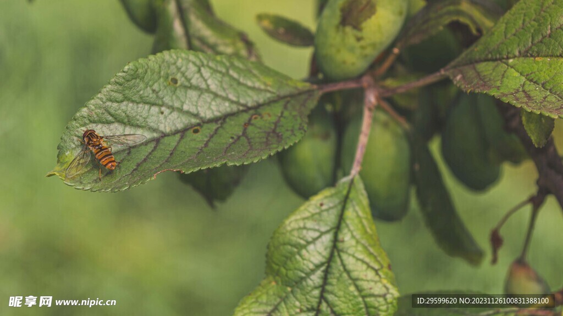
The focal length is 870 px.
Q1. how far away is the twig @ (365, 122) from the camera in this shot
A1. That's 235 millimetres.

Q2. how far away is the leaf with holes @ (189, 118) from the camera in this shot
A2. That's 220 millimetres.

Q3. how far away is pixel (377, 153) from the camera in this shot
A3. That's 254 millimetres.

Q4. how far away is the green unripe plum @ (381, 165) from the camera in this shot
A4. That's 254 millimetres.

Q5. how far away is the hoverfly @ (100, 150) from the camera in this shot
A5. That's 197 millimetres.

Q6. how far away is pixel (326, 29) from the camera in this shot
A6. That's 238 millimetres.

